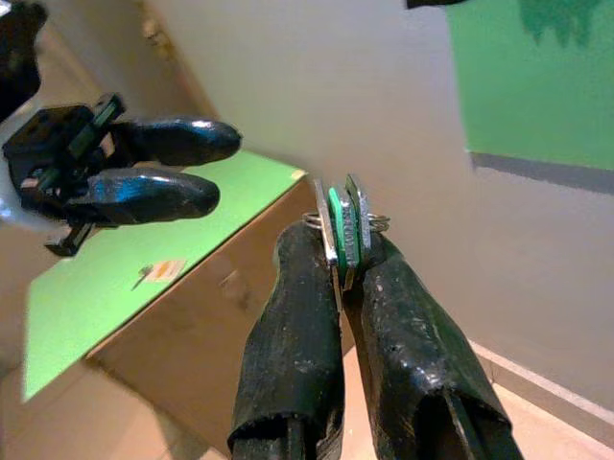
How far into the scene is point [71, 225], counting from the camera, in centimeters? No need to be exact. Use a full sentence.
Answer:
From the lens, point [71, 225] is about 19 centimeters away.
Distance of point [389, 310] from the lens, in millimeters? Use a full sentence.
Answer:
The distance between the lens and point [389, 310] is 65 millimeters.
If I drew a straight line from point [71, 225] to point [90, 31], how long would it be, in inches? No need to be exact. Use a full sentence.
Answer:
The distance separating point [71, 225] and point [90, 31] is roughly 37 inches.
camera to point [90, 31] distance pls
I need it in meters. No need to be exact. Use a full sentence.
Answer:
The z-distance from the camera to point [90, 31] is 0.90 meters.
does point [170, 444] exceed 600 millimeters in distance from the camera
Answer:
yes
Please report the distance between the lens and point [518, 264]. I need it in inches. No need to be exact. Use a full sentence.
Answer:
The distance between the lens and point [518, 264] is 22 inches.
